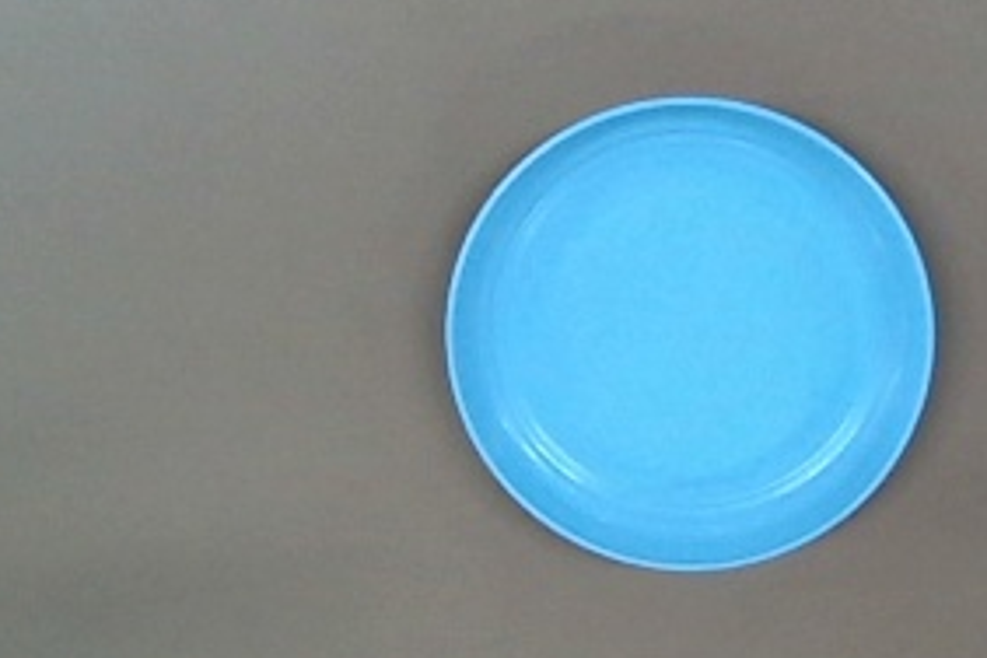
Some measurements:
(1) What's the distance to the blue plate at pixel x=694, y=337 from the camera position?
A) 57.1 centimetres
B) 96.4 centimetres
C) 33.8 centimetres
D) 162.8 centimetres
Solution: A)
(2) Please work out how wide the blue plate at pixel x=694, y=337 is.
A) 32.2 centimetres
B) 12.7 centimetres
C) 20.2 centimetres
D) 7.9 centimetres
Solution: C)
